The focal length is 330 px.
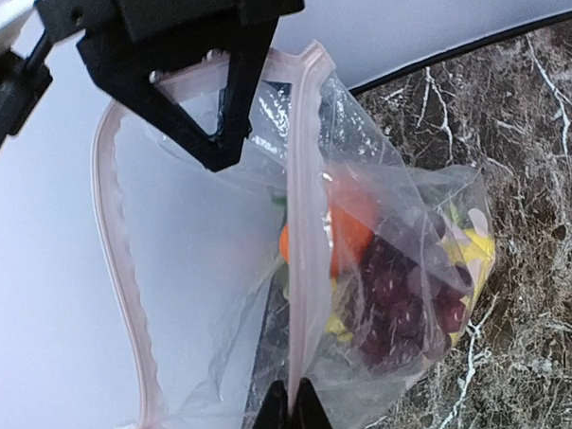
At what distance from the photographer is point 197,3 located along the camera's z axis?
71 millimetres

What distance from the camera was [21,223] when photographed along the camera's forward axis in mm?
367

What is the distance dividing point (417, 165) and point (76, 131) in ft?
1.70

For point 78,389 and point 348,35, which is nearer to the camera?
point 78,389

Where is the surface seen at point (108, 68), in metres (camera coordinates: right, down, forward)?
(-0.057, -0.047, 0.086)

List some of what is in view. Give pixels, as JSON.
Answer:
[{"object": "orange fruit", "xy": [349, 232]}, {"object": "pink zipper", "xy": [305, 228]}]

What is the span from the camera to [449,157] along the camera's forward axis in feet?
1.27

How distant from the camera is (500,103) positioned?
1.121 feet

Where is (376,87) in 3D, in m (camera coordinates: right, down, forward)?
(0.163, -0.228, 0.540)

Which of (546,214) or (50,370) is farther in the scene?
(50,370)

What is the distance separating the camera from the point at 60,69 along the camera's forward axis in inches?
16.22

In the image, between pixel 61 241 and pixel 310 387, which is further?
pixel 61 241

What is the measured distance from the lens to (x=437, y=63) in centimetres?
44.2

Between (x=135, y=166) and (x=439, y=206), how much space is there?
1.476 feet

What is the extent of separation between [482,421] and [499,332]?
96 millimetres

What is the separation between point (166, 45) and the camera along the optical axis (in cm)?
8.9

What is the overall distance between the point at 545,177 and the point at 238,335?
1.762 feet

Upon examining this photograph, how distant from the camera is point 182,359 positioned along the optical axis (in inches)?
19.68
